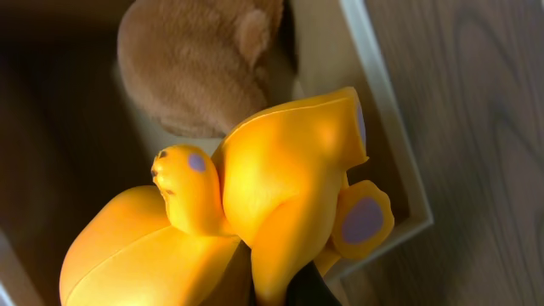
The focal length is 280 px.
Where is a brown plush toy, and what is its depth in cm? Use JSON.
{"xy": [193, 42], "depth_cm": 14.0}
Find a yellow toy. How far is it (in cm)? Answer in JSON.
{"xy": [265, 195], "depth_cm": 7.7}
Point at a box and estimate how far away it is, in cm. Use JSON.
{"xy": [338, 54], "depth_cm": 16.0}
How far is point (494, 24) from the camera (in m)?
0.279
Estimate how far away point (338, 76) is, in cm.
17.0
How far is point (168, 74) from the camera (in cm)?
13.8
